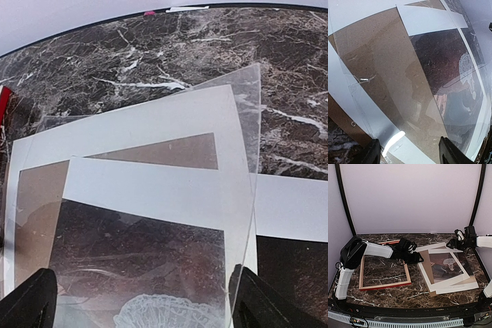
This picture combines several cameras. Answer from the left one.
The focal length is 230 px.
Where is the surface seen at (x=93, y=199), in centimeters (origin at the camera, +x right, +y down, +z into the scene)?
(-7.1, 3.6, 22.8)

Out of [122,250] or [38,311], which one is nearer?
[38,311]

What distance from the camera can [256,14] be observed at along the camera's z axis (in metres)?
0.237

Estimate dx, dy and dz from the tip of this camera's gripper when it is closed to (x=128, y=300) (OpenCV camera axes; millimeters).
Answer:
(-22, 71, 93)

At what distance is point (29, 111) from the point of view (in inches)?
12.47

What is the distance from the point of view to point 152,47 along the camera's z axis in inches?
10.61

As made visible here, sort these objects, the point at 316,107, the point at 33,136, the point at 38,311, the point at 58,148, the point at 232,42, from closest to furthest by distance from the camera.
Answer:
the point at 38,311 < the point at 316,107 < the point at 232,42 < the point at 58,148 < the point at 33,136

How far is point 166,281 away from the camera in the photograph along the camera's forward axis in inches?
7.15

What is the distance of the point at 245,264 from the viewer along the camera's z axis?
0.548 feet

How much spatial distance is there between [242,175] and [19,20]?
1.627ft

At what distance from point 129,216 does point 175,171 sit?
0.059m

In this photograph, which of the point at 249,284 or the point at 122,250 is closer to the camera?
the point at 249,284

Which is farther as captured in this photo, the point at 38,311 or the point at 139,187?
the point at 139,187

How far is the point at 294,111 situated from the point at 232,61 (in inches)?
3.31

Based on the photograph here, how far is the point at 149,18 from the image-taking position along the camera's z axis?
29.0cm

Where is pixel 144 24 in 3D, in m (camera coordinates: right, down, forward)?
(-0.024, -0.197, 0.290)

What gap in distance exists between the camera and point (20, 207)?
26.1 cm

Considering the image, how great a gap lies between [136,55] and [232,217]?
222 mm

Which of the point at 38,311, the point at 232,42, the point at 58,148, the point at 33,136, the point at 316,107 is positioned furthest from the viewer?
the point at 33,136

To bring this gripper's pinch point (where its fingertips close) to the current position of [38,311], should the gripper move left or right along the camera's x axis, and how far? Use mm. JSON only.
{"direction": "left", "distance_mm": 40}

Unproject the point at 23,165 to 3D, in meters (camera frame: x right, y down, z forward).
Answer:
(-0.191, 0.002, 0.280)

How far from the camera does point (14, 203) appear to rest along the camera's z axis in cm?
26.6

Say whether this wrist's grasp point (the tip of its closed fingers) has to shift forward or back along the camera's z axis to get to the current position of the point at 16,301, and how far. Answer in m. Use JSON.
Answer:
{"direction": "back", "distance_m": 0.036}

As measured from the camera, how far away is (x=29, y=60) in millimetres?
372

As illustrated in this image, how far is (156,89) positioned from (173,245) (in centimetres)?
16.2

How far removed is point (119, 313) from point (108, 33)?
359 mm

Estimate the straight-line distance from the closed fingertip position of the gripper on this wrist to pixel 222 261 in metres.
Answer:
0.101
